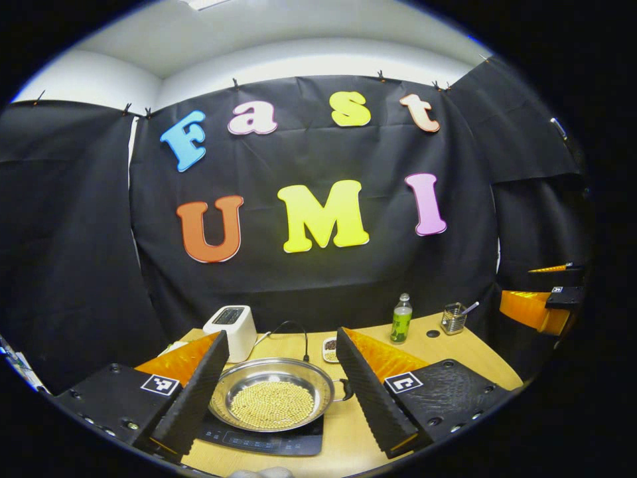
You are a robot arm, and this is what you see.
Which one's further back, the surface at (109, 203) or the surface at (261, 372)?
The surface at (109, 203)
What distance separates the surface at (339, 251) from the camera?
80.4 centimetres
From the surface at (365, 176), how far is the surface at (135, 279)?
110.2 centimetres
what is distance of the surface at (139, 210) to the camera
72.2 centimetres
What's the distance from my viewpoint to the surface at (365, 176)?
78.8 centimetres
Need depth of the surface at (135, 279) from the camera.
65.2 centimetres
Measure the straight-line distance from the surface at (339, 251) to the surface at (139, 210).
93.2 centimetres
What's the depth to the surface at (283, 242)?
79.4 centimetres
